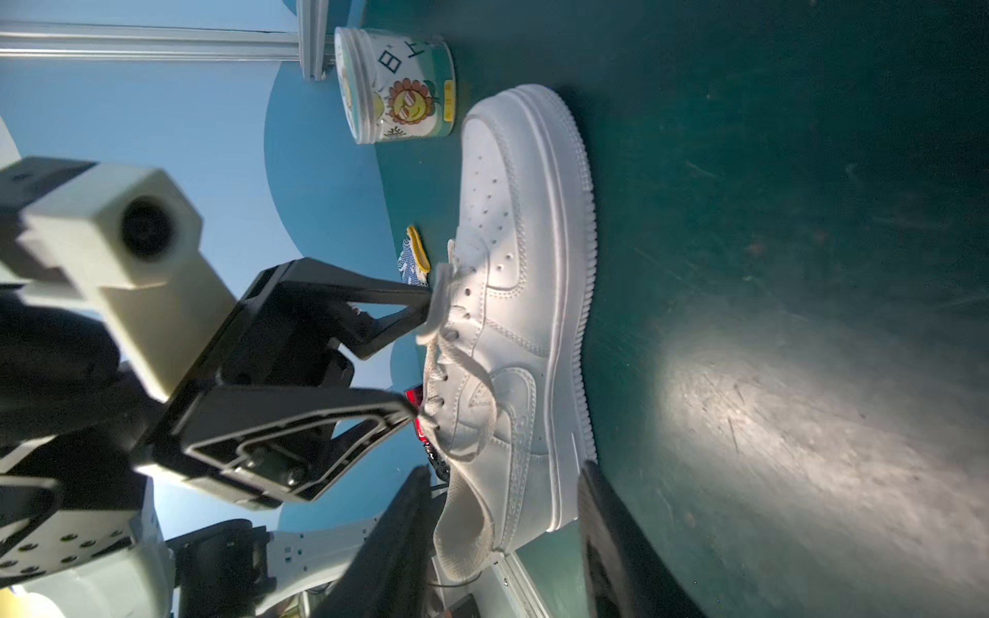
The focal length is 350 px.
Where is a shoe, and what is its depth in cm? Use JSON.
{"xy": [524, 321], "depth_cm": 18.5}
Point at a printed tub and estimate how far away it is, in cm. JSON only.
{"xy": [395, 85], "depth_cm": 27.7}
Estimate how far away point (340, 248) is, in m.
0.735
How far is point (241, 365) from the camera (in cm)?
14.8
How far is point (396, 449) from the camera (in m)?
0.884
